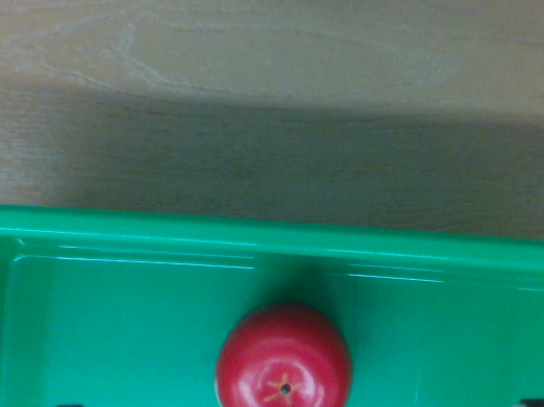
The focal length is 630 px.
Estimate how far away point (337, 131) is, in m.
0.402
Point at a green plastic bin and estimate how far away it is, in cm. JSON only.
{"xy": [101, 310], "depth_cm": 39.6}
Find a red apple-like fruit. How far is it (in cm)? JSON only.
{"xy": [285, 367], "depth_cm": 32.9}
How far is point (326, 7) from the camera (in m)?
0.403
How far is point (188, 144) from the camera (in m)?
0.402
